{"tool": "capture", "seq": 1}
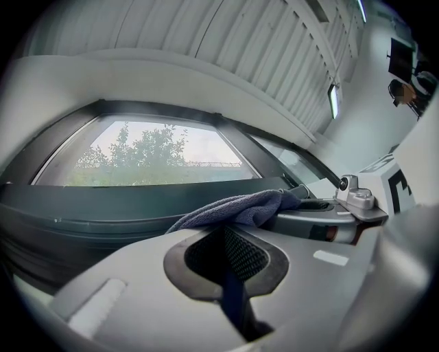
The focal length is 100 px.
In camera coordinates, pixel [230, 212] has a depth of 10 centimeters.
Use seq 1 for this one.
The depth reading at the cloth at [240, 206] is 11 centimeters.
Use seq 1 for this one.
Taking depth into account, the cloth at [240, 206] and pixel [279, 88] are 103 centimeters apart.
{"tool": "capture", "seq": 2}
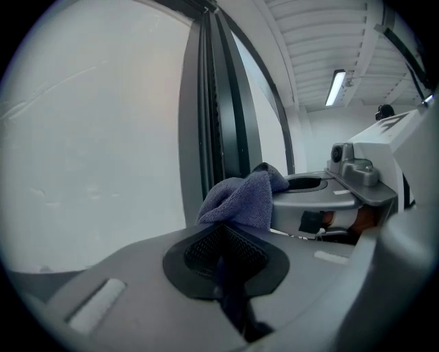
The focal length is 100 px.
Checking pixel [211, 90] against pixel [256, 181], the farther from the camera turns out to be pixel [211, 90].
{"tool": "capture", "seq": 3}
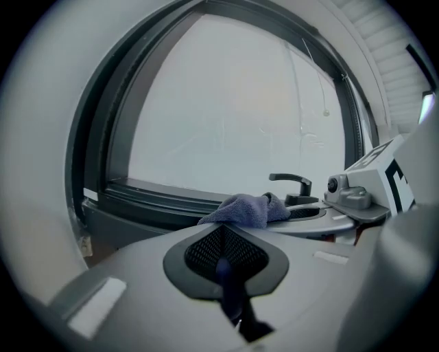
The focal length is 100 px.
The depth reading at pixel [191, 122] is 20 centimeters.
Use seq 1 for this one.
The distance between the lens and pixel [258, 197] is 11 centimeters.
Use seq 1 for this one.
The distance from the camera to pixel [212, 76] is 51 centimeters.
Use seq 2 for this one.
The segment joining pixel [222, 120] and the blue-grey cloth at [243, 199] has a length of 9 centimeters.
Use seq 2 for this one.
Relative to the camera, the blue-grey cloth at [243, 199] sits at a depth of 10 centimeters.
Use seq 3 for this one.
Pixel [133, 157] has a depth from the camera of 18 centimeters.
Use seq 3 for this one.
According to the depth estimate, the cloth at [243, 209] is 10 centimeters from the camera.
